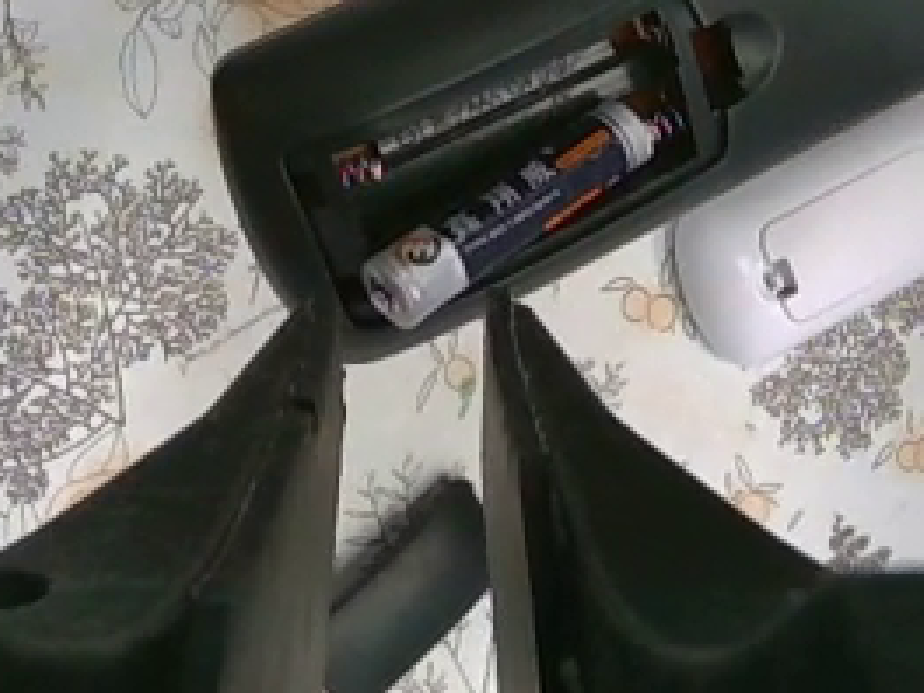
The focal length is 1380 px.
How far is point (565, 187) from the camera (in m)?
0.177
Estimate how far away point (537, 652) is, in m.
0.091
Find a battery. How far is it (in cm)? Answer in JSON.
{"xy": [442, 260], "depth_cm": 17.1}
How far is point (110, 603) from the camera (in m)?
0.070
